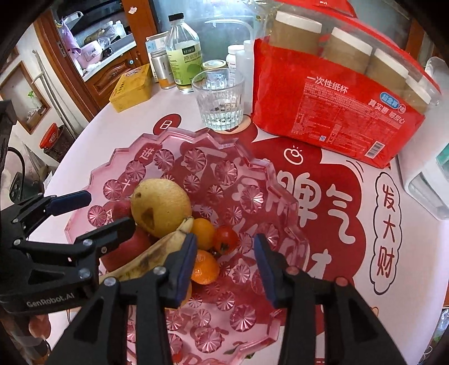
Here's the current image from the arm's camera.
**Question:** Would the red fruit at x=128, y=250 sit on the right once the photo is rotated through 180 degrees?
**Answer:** yes

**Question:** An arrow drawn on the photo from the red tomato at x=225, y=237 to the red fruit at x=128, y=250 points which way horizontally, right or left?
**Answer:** left

